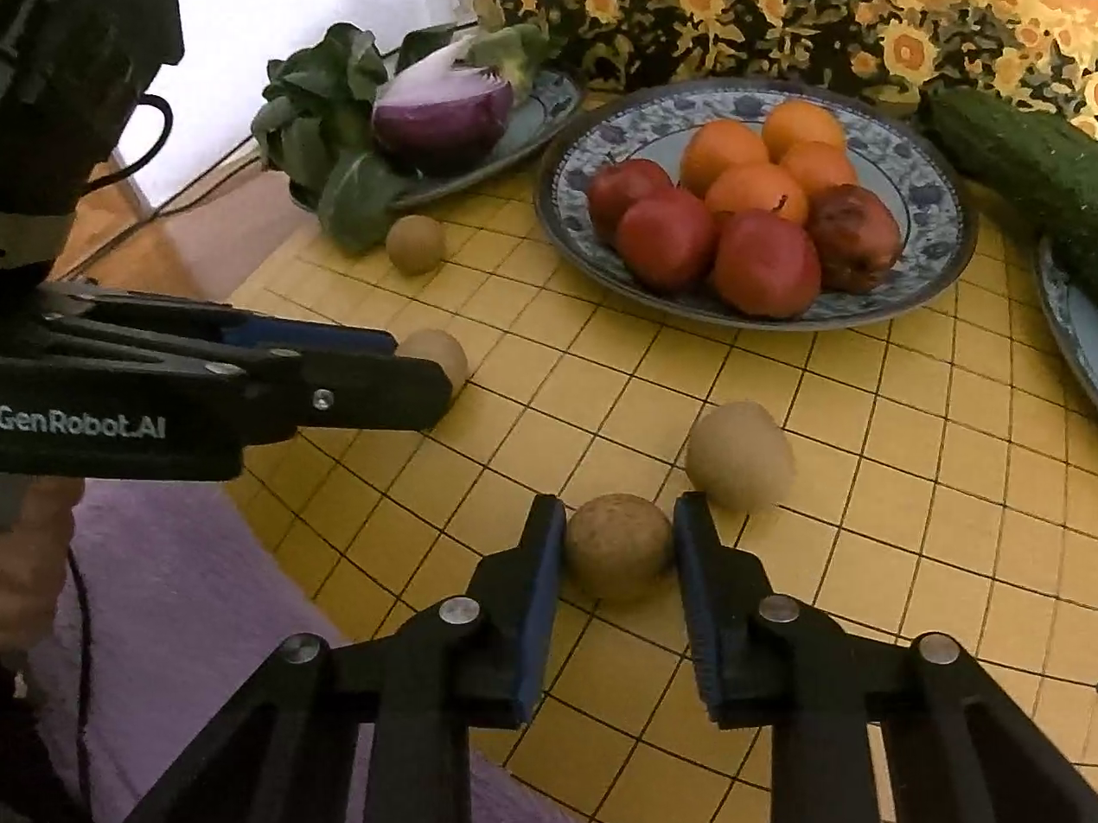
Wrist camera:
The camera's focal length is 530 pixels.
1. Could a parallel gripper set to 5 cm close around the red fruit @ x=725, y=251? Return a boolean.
True
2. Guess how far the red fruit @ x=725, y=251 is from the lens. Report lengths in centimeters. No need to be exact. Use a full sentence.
The depth of the red fruit @ x=725, y=251 is 14 cm.
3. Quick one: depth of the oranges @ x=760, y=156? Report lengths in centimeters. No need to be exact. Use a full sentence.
Seen from the camera, the oranges @ x=760, y=156 lies at a depth of 17 cm.
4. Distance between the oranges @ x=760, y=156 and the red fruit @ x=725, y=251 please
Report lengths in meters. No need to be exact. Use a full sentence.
The actual distance between the oranges @ x=760, y=156 and the red fruit @ x=725, y=251 is close to 0.06 m.
